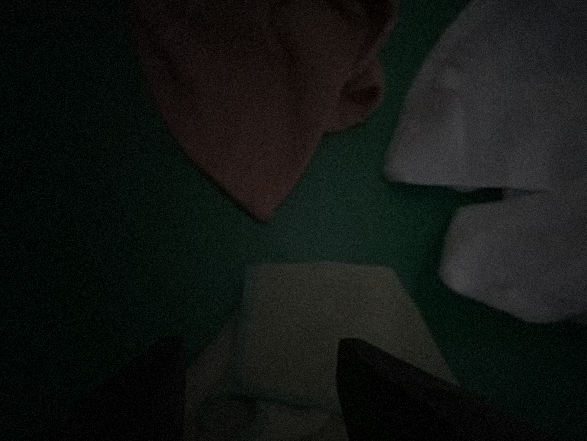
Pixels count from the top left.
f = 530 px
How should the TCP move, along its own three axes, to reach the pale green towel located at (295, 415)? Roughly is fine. 1 in to the right, 4 in down, 5 in forward
